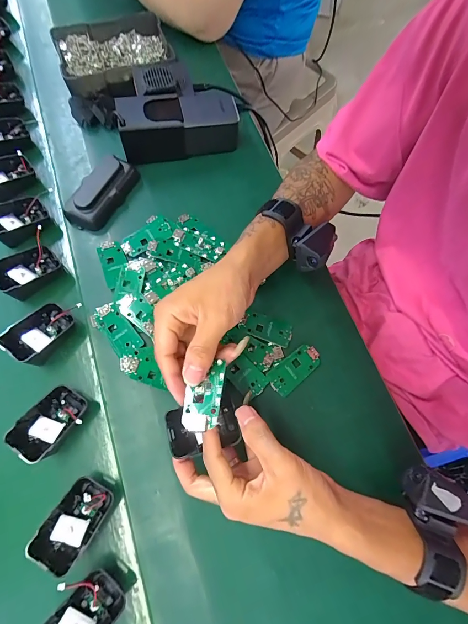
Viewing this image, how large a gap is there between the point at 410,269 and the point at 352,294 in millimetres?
91

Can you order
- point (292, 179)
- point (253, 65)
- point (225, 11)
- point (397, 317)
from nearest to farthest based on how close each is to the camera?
point (292, 179), point (397, 317), point (225, 11), point (253, 65)

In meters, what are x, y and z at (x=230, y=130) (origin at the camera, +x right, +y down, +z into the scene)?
(-0.004, -0.246, 0.428)

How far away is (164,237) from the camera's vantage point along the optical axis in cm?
39.2

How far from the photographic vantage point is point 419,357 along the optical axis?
0.40 metres

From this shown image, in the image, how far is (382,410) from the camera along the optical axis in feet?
1.12

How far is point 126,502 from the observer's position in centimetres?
30.5

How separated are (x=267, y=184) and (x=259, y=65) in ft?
1.24

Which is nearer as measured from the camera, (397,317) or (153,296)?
(153,296)

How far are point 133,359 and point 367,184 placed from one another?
341 millimetres

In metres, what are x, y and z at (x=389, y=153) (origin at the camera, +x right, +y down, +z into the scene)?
(0.159, -0.163, 0.323)

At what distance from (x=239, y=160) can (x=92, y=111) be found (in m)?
0.22

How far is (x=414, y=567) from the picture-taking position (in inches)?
9.42

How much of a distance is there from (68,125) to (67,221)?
0.561 ft

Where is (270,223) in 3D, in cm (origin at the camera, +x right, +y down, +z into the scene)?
(3.7, -9.1, 32.5)

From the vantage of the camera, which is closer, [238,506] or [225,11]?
[238,506]

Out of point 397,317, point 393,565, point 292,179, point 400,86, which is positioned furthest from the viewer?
point 397,317

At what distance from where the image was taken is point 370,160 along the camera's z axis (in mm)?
338

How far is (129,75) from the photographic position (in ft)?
1.50

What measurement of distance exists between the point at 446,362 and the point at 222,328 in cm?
30.2

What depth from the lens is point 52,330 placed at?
1.159 feet

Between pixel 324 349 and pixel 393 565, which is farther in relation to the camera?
pixel 324 349

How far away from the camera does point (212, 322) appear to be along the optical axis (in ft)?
0.86
